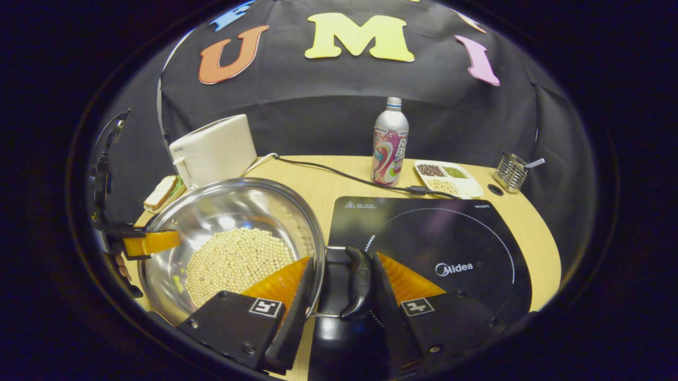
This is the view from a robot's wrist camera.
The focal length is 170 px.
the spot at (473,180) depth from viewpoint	33.4cm
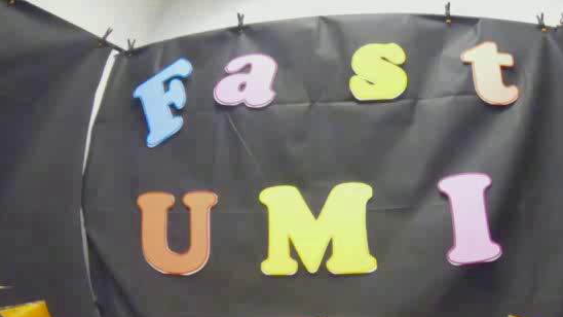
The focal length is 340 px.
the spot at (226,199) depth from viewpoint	107.2cm
